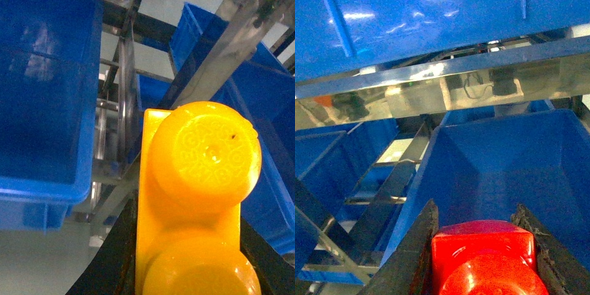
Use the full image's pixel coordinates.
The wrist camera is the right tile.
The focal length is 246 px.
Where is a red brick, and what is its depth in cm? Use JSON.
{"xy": [485, 255], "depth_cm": 6.6}
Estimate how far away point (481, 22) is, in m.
0.230
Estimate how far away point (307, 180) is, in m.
0.602
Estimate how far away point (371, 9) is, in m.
0.243
